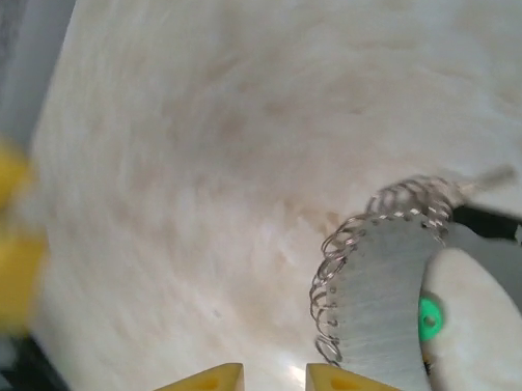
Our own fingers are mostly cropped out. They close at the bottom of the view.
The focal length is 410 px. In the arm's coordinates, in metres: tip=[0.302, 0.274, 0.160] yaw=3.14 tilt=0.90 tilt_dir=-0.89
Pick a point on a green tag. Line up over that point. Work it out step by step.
Green tag: pixel (427, 316)
Where the gripper would land: (454, 342)
Offset right in the image ≈ -0.013 m
Offset up in the image ≈ 0.013 m
Image right, in the arm's axes = (cos(yaw), sin(yaw)) = (cos(3.14), sin(3.14)) = (-1.000, 0.002)
Image up, in the arm's axes = (-sin(yaw), cos(yaw)) = (-0.002, -1.000)
Move = offset right × image right + offset up × image up = -0.013 × (-1.000, 0.002) + 0.013 × (-0.002, -1.000) = (0.013, -0.013) m
New position = tip + move = (0.302, 0.274) + (0.013, -0.013) = (0.315, 0.261) m
Length of the move = √(0.013² + (-0.013)²) = 0.018 m
Lined up to begin with (within 0.02 m)? 0.018 < 0.02, so yes
